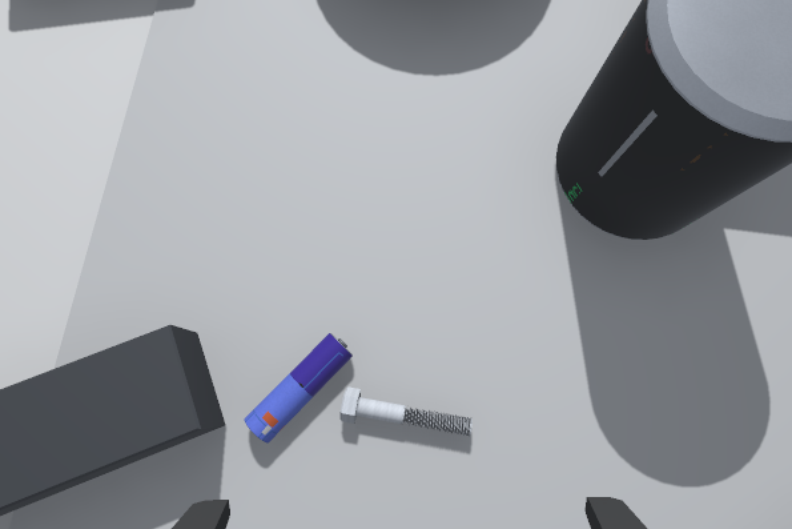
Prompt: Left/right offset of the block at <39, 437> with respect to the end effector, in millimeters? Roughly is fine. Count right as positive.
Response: -137

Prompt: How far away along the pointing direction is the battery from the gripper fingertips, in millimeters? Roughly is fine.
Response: 110

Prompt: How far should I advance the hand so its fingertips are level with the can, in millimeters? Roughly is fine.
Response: 77

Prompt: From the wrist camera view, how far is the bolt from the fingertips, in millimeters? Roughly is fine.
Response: 122

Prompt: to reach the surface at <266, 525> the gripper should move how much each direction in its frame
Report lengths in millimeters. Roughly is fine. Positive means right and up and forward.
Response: [-58, -99, +92]

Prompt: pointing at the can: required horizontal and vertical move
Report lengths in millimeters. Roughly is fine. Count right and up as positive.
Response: [+90, +76]

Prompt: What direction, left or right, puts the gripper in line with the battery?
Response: left

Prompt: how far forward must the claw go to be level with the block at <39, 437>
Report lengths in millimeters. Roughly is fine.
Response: 86

